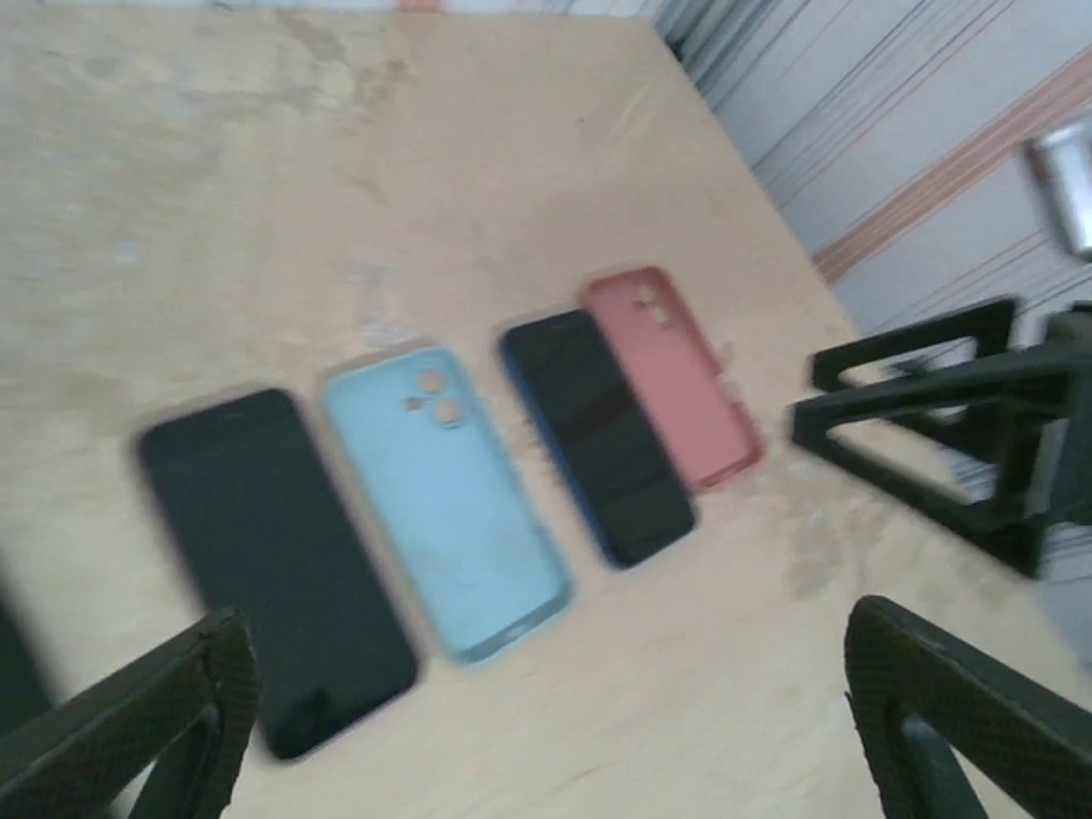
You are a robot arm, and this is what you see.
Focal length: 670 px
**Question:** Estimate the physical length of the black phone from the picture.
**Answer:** 14.4 cm

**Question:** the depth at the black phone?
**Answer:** 27.4 cm

